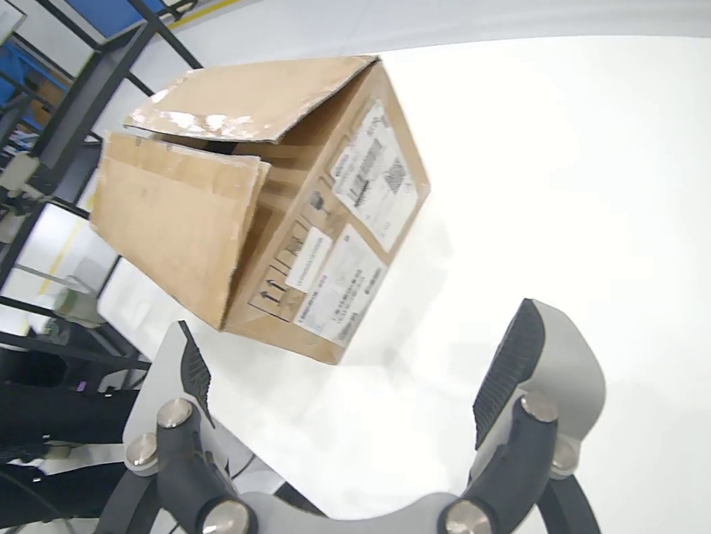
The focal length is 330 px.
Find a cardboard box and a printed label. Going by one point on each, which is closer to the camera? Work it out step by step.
Cardboard box: at (274, 236), depth ≈ 23.2 cm
Printed label: at (374, 184), depth ≈ 29.4 cm
Compare the depths: 23.2 < 29.4
Closer: cardboard box
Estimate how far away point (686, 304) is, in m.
0.237
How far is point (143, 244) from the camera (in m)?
0.296
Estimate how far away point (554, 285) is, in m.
0.285
